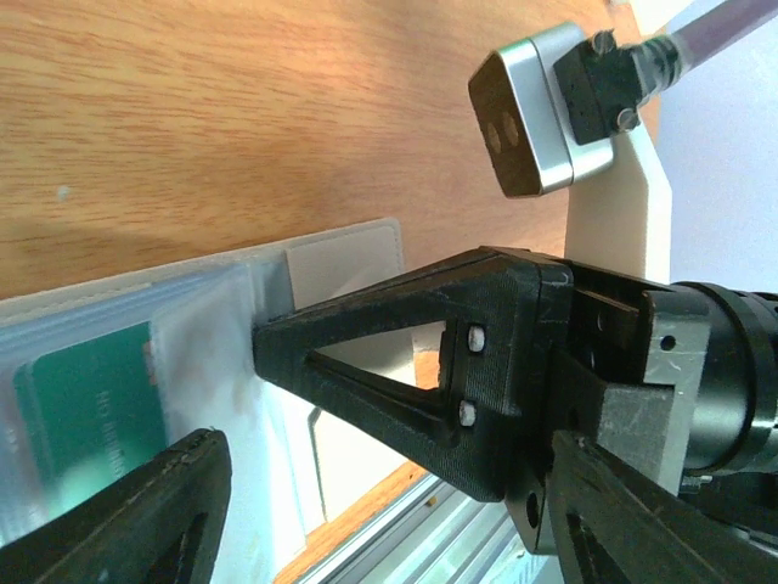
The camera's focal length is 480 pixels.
With the least rotation, the arm should get the card holder at (219, 316) off the edge of the image. Should the camera yaw right or left?
right
Which way should the teal card at (92, 402) slide to reach the nearer side edge of the photo, right or left?
left
If the gripper moved sideways into the teal card at (92, 402), which side of the gripper, right or left, would trail behind the contact, as the camera sees it?
right
